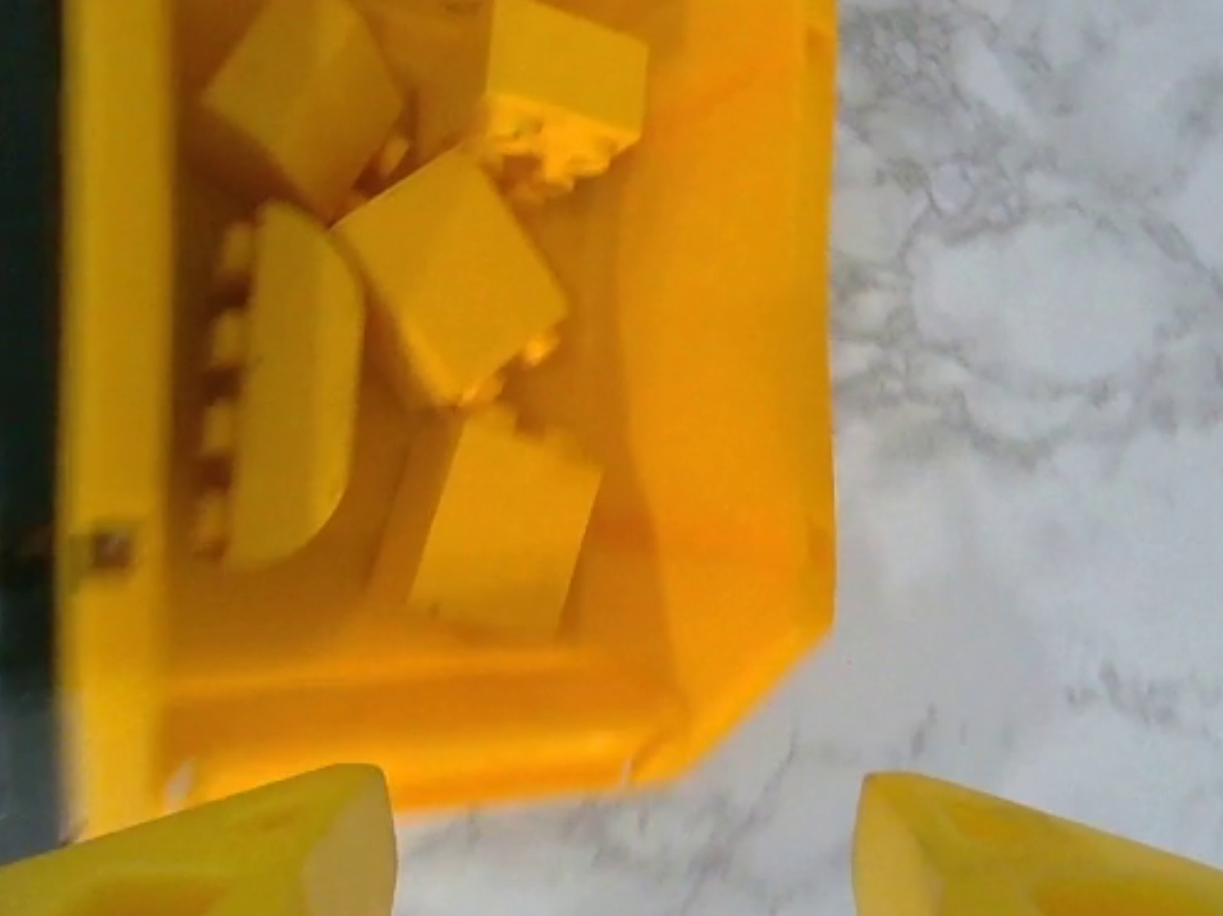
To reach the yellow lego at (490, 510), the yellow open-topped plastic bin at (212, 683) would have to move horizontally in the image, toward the right.
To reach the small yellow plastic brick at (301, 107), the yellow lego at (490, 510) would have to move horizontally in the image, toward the left.
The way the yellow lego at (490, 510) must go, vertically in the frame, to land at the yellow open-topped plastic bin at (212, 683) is down.
